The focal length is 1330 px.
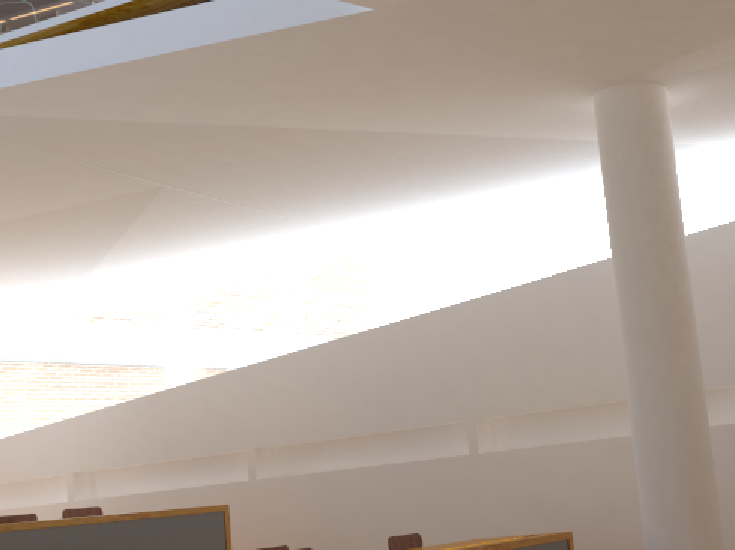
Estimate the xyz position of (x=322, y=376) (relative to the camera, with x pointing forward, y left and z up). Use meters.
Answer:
(10.91, 0.36, -0.82)

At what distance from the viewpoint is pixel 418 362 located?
10.3 meters

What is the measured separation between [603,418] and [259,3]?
4.47 meters

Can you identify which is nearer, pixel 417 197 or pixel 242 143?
pixel 242 143

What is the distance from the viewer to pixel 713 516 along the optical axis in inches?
275

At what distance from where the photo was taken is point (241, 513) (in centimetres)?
1130

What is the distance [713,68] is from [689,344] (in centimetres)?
152

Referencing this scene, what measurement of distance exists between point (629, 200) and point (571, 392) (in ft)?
8.46

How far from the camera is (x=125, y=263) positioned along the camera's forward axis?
11.5m

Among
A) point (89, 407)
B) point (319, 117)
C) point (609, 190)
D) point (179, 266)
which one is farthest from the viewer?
point (89, 407)

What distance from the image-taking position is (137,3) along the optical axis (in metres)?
7.06

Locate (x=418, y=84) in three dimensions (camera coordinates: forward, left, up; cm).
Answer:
(734, -28, 105)

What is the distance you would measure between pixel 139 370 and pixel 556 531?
14.9 ft

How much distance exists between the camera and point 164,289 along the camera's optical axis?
12.2m

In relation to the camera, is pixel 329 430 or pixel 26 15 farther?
pixel 329 430

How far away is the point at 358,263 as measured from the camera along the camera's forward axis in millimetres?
10937

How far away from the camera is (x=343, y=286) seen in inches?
434

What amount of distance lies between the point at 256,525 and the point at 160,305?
2.29 meters

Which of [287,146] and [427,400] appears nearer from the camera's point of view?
[287,146]

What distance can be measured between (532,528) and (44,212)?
13.9 feet

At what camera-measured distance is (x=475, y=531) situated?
9.90 m

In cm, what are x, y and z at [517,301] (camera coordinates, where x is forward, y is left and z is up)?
(985, -112, -20)

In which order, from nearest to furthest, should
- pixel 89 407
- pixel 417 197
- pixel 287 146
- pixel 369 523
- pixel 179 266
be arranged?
1. pixel 287 146
2. pixel 417 197
3. pixel 369 523
4. pixel 179 266
5. pixel 89 407
